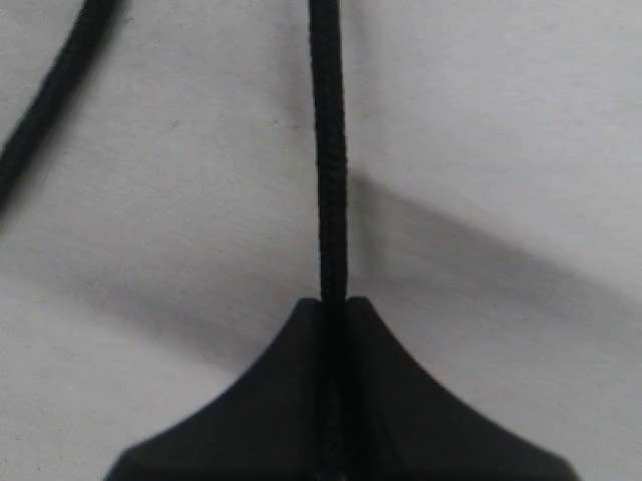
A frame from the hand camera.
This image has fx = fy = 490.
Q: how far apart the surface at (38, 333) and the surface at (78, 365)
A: 1.6 cm
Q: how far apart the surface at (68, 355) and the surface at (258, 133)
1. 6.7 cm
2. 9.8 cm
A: 2
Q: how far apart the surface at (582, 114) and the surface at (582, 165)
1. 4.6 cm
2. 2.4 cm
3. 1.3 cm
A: 3
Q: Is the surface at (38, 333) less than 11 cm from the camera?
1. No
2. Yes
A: 1
